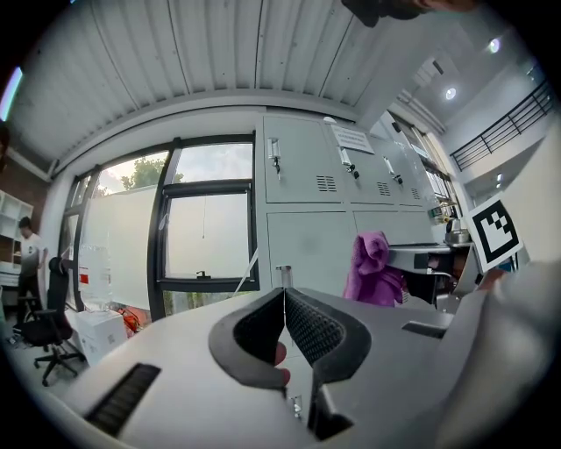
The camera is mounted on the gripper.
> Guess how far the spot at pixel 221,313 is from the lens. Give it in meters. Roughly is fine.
0.07
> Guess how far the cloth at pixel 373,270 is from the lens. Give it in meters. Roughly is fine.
0.15
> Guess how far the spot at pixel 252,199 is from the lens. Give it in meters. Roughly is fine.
1.10
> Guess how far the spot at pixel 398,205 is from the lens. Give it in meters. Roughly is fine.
0.47
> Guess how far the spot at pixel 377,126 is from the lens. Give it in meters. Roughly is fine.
1.42
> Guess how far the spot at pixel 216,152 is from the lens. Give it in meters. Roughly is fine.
1.26
